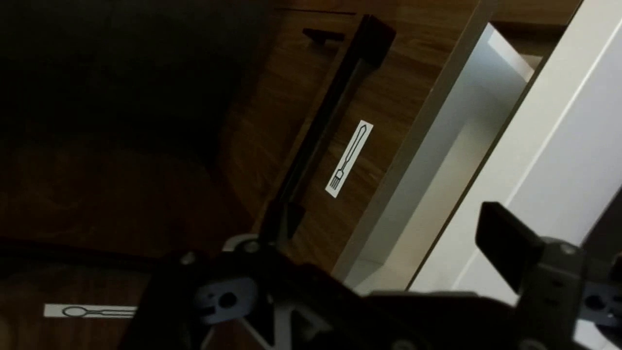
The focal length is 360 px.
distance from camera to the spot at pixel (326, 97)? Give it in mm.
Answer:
353
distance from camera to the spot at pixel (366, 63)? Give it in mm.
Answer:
342
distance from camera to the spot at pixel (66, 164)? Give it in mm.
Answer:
512
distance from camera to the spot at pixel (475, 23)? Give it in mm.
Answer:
266
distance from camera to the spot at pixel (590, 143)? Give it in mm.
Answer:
324
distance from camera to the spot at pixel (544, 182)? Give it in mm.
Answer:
318
